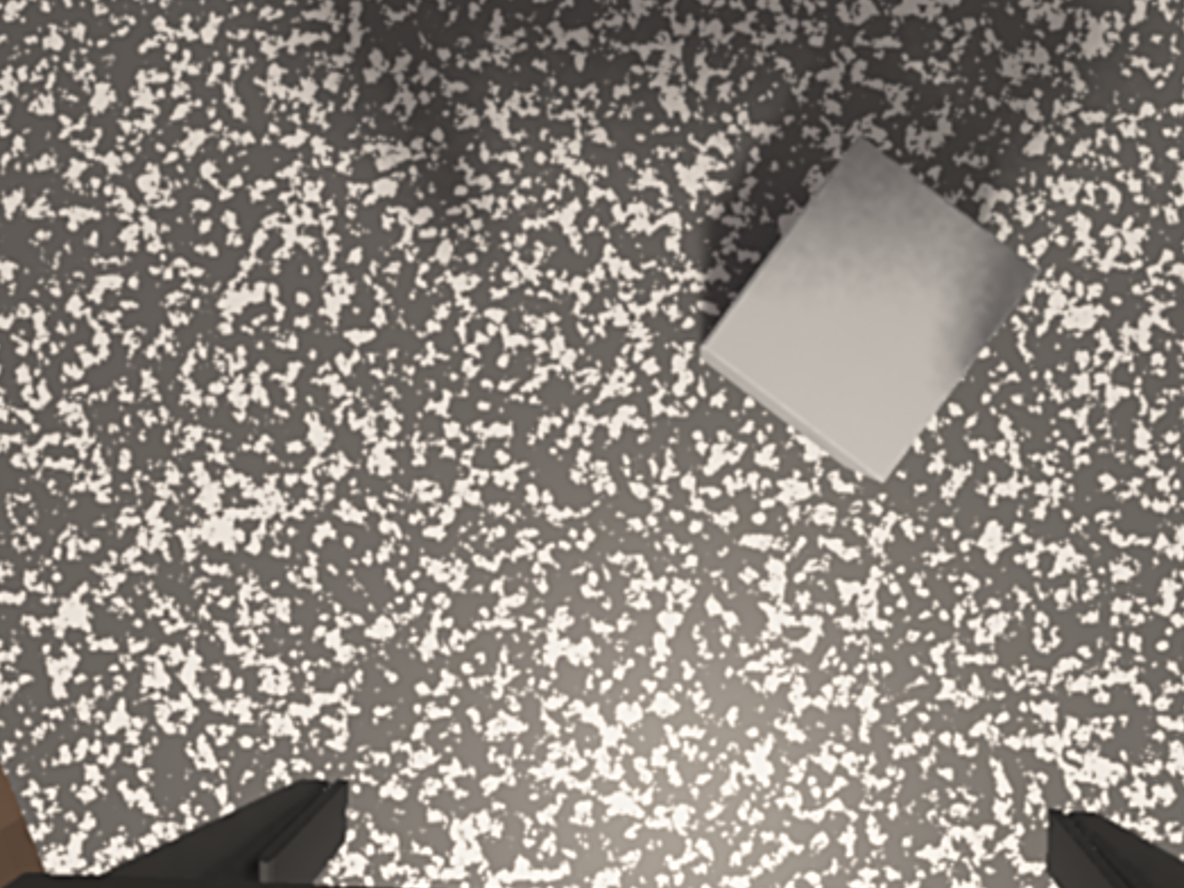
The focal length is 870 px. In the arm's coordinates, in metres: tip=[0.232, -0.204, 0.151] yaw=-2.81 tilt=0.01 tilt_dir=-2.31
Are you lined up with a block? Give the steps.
Block: at (868, 311)
Going straight down, the gripper lands at: (697, 596)
Error right in the picture ≈ 0.039 m
Error up in the picture ≈ 0.084 m
Picture right, in the arm's axes = (cos(yaw), sin(yaw)) = (cos(-2.81), sin(-2.81)) = (-0.946, -0.326)
Picture up, in the arm's axes = (-sin(yaw), cos(yaw)) = (0.326, -0.946)
Move = error right * picture right + error up * picture up = 0.039 * (-0.946, -0.326) + 0.084 * (0.326, -0.946) = (-0.010, -0.092) m
New position = tip + move = (0.232, -0.204) + (-0.010, -0.092) = (0.222, -0.296) m
Length of the move = sqrt((-0.010)^2 + (-0.092)^2) = 0.093 m
Lined up (within 0.02 m)? 0.093 >= 0.02, so no
